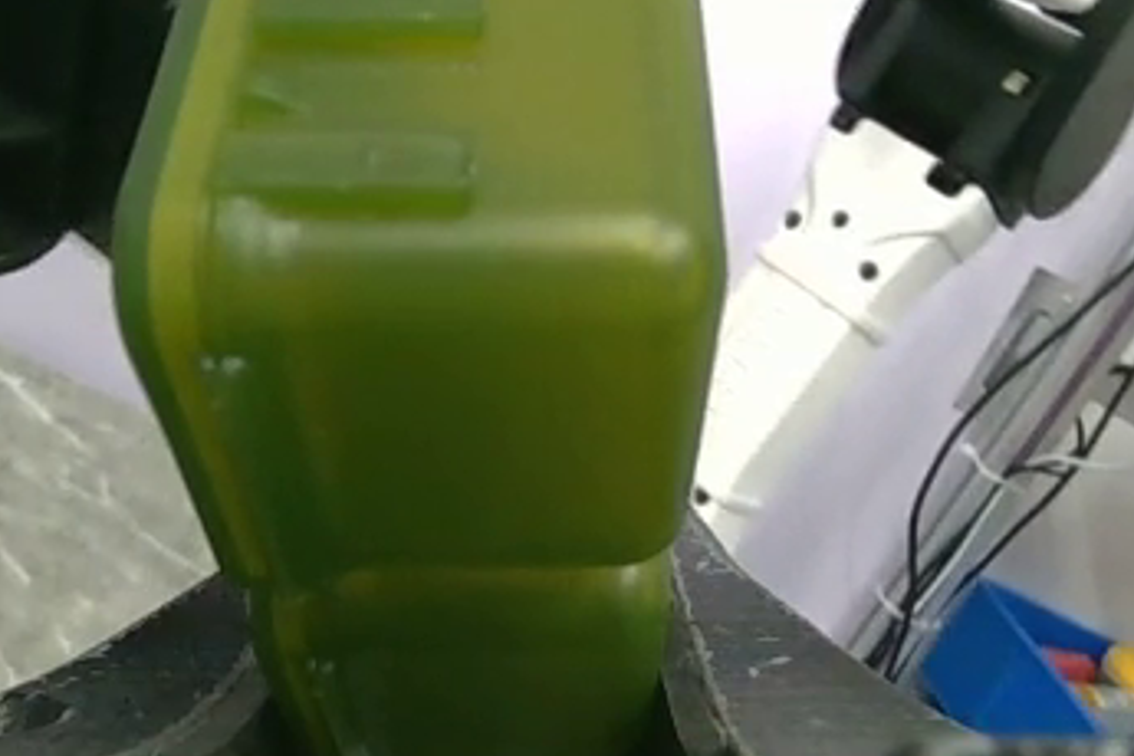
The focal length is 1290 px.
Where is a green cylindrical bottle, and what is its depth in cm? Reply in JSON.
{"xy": [419, 225], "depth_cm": 5.9}
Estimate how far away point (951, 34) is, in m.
0.449
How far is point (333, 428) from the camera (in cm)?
6.4
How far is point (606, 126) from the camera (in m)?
0.063
